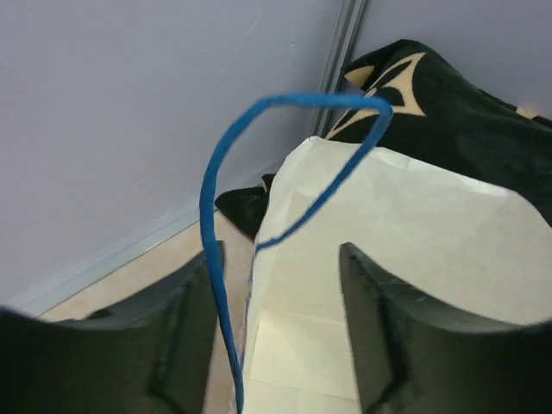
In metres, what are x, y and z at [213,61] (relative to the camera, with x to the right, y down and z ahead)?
(-0.081, -0.177, 0.406)

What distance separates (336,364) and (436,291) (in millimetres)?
199

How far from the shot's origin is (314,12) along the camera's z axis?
1.563 feet

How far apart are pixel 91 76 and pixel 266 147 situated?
13.05 inches

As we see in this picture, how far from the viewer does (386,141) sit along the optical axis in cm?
39.2

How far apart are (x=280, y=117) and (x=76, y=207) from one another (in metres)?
0.343

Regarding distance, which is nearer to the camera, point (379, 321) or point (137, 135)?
point (379, 321)

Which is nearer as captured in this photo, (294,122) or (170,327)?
(170,327)

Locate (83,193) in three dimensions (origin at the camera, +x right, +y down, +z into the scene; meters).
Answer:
(-0.228, -0.016, 0.387)

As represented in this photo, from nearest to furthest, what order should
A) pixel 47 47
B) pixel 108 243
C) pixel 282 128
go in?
pixel 47 47
pixel 108 243
pixel 282 128

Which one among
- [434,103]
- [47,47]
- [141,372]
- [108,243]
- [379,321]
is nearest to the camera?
[141,372]

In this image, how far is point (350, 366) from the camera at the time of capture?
0.405m

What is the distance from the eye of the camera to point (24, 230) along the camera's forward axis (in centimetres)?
36.1

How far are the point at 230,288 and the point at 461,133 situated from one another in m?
0.339

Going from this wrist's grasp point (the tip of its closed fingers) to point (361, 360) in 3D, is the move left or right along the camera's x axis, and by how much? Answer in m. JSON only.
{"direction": "right", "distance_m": 0.025}

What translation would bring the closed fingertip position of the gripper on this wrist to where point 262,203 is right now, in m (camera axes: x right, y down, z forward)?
(-0.028, -0.026, 0.361)

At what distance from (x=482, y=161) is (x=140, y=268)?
433 millimetres

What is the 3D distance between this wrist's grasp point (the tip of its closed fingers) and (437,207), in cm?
13.9

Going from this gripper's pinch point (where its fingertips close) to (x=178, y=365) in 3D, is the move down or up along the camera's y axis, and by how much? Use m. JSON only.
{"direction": "down", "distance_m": 0.021}

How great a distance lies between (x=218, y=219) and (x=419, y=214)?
0.346m

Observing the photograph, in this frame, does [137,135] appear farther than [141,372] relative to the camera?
Yes

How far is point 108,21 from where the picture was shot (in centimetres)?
29.4

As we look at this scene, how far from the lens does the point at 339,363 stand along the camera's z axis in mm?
406

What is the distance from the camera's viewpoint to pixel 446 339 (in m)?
0.052

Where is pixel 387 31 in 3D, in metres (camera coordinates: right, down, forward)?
(0.162, -0.266, 0.504)

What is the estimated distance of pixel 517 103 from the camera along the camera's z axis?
0.434m

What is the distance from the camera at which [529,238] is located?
21.2cm
